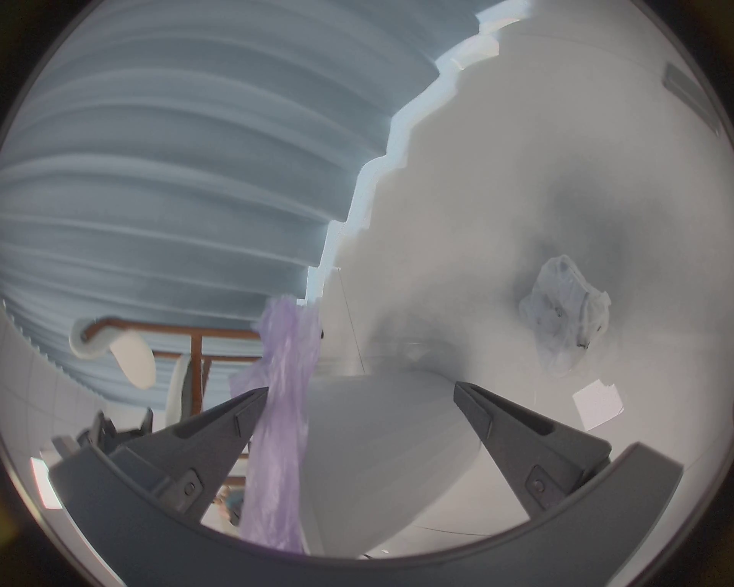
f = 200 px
<question>Am I right that point (499, 203) is closer to the camera than point (375, 370), or not? Reply YES or NO.</question>
<answer>YES</answer>
<question>Seen from the camera, which is farther off, point (203, 292) or point (483, 344)? Reply in plain English.</question>
<answer>Point (203, 292) lies farther out.</answer>
<question>If you measured from the camera, would point (302, 252) or point (338, 141) be closer? Reply in plain English.</question>
<answer>Should be point (338, 141).</answer>
<question>depth from camera for point (437, 210)
(in cm) Reply in plain English.</question>
<answer>30.9 centimetres or so.</answer>
